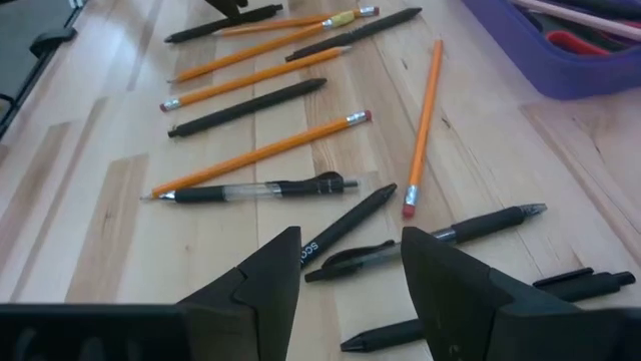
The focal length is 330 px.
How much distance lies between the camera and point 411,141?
0.233 meters

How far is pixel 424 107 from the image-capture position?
244 millimetres

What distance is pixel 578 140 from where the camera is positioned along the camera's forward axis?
209 mm

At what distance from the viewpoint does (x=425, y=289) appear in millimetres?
87

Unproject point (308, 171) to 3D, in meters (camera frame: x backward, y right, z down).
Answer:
(-0.233, -0.009, -0.008)

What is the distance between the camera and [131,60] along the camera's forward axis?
37.4 centimetres

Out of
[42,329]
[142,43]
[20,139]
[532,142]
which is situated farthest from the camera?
[142,43]

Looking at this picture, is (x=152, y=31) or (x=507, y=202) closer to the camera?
(x=507, y=202)

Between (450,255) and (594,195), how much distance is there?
16.3 centimetres

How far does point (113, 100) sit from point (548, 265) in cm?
39.2

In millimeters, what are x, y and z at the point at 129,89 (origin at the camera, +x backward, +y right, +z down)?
(-338, -201, -97)

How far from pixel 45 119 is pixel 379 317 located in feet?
1.251

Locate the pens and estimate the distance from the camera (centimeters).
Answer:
(350,226), 19.8 centimeters

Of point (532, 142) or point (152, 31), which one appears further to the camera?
point (152, 31)

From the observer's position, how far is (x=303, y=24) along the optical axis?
351 mm

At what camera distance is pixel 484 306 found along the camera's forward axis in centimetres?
6.2

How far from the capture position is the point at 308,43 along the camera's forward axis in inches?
12.93
